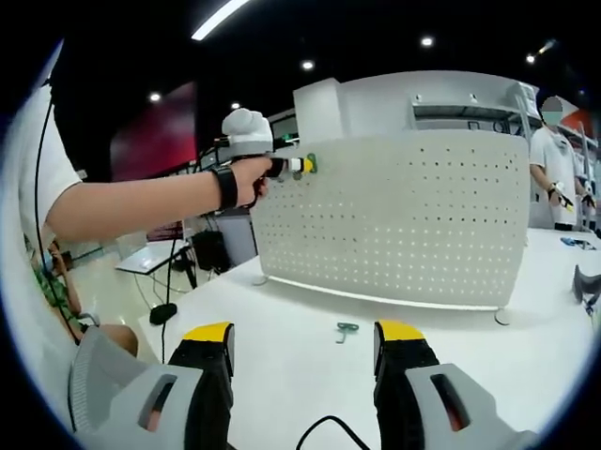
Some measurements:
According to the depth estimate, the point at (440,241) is 0.32 m from the camera.
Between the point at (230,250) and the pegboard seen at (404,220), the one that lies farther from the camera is the point at (230,250).
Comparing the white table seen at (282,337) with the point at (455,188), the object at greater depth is the white table seen at (282,337).
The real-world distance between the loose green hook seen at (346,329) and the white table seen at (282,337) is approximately 0.13 m.
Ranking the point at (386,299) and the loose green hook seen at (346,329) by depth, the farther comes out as the point at (386,299).
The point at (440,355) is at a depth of 0.23 m.
